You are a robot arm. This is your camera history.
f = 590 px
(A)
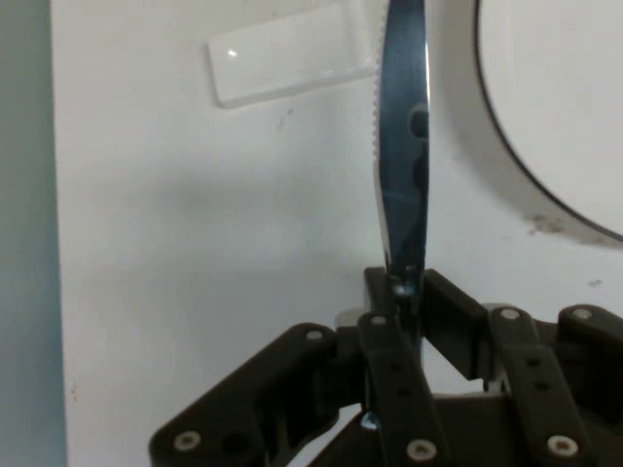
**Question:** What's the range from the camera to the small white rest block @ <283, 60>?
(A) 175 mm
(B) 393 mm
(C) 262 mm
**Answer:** (C) 262 mm

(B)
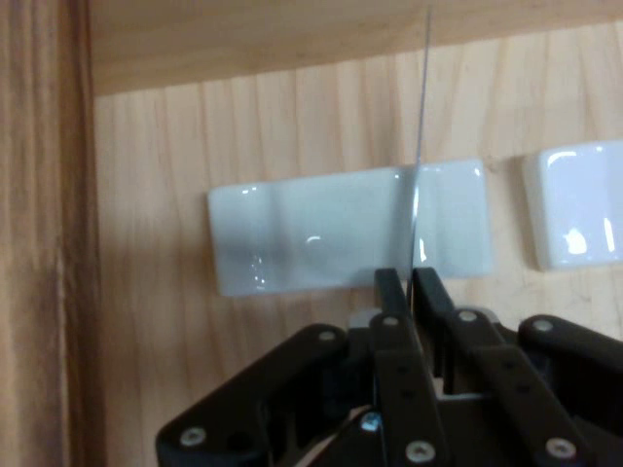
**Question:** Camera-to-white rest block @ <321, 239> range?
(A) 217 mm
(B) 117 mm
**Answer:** (A) 217 mm

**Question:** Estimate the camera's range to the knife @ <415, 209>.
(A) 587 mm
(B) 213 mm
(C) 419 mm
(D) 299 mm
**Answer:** (B) 213 mm

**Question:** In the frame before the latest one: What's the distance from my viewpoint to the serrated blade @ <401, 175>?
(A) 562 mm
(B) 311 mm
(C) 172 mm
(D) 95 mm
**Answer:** (C) 172 mm

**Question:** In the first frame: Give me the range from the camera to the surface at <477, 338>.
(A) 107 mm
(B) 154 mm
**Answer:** (B) 154 mm

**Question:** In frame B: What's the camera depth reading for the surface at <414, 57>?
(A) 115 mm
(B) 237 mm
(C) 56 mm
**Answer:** (B) 237 mm

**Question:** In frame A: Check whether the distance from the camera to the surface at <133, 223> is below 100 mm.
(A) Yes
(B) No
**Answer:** (B) No

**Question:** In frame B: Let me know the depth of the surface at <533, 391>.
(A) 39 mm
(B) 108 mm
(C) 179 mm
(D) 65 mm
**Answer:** (B) 108 mm

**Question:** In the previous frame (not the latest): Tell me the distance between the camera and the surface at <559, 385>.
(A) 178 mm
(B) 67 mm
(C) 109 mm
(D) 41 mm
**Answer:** (C) 109 mm

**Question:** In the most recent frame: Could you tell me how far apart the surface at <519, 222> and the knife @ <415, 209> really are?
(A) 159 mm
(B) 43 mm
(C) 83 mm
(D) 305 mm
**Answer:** (B) 43 mm

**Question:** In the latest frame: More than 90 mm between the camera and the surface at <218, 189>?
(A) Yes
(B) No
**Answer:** (A) Yes

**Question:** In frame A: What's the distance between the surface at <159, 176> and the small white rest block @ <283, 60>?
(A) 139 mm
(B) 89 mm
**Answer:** (B) 89 mm

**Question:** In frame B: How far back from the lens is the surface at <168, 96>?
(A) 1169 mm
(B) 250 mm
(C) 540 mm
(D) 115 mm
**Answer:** (B) 250 mm

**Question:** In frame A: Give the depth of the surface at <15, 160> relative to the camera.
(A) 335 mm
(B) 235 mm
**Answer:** (A) 335 mm

